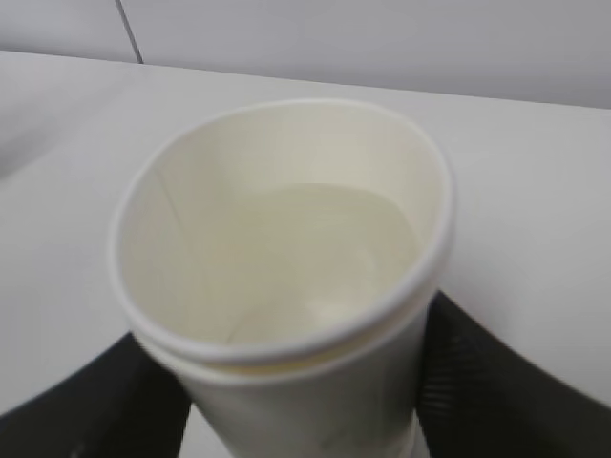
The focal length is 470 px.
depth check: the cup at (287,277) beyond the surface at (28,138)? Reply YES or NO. NO
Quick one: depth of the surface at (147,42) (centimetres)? 42.5 centimetres
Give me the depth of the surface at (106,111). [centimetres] 36.2 centimetres
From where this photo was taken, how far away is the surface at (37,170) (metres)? 0.307 metres
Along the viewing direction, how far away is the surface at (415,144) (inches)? 3.9 inches
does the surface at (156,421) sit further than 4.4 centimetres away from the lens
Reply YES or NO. YES
